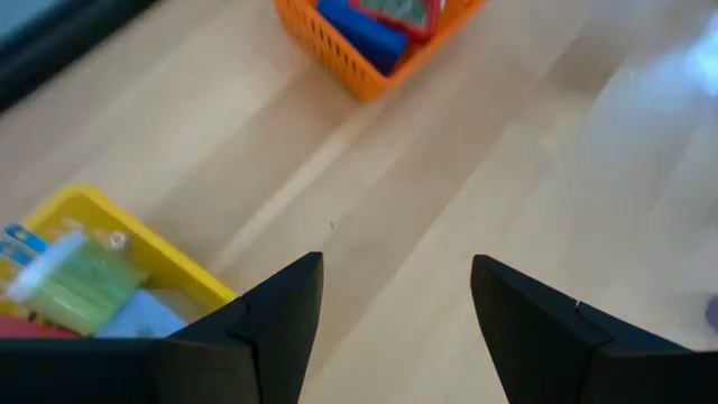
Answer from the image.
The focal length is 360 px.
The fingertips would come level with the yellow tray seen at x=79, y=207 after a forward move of 0.06 meters.
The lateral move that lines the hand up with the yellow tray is 0.14 meters left.
